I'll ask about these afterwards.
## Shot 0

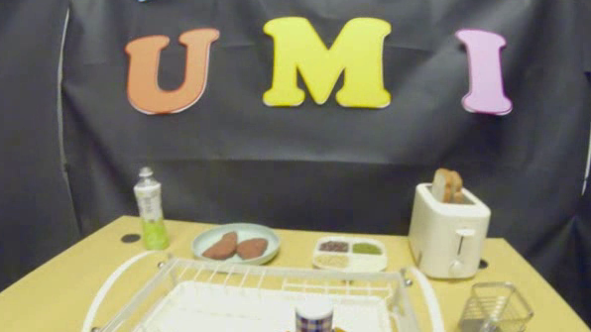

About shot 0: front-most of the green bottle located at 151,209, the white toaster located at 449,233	The white toaster.
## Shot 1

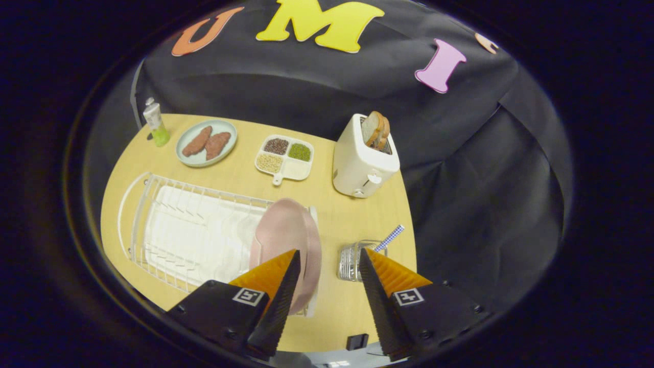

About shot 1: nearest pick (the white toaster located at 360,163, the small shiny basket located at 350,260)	The small shiny basket.
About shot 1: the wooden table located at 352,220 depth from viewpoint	17.4 inches.
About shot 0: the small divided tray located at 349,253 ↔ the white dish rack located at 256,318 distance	11.9 inches.
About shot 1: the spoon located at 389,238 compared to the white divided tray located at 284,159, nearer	The spoon.
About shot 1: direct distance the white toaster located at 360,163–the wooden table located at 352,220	7.1 inches.
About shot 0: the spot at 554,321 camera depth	13.2 inches.
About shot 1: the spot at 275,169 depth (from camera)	17.4 inches.
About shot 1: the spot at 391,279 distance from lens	3.5 inches.
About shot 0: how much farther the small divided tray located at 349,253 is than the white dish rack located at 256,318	9.5 inches.
